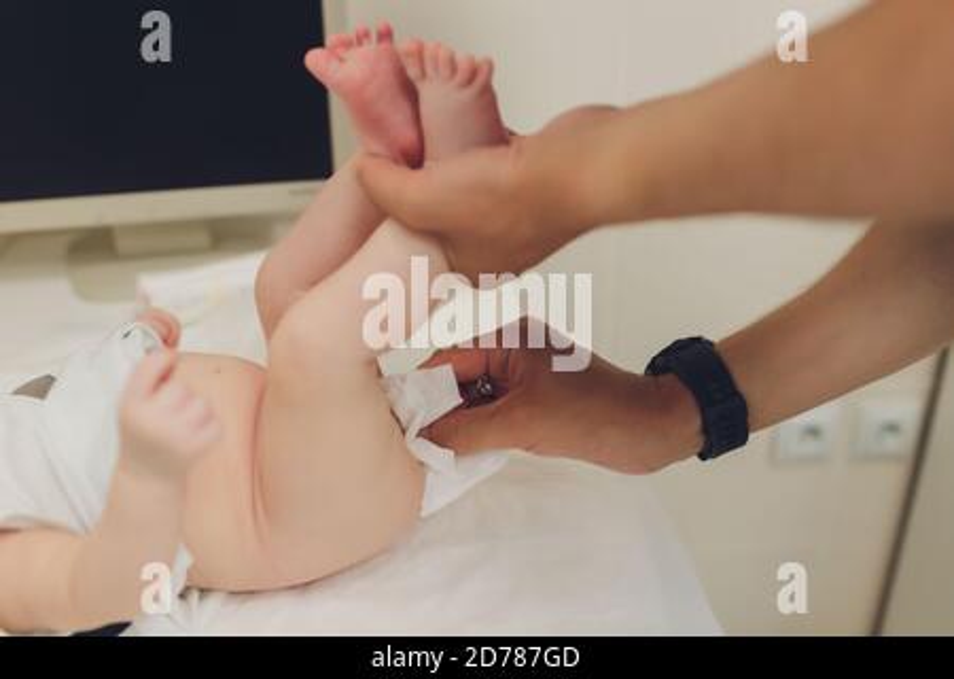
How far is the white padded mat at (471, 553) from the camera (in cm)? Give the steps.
Endpoints: (130, 630), (720, 630)
Actual span ≈ 36.4 cm
Span in pixels = 720 − 130 = 590 px
Focal length ≈ 970 px
Depth = focal length × actual span / span in pixels = 970 × 36.4 / 590 = 59.8 cm
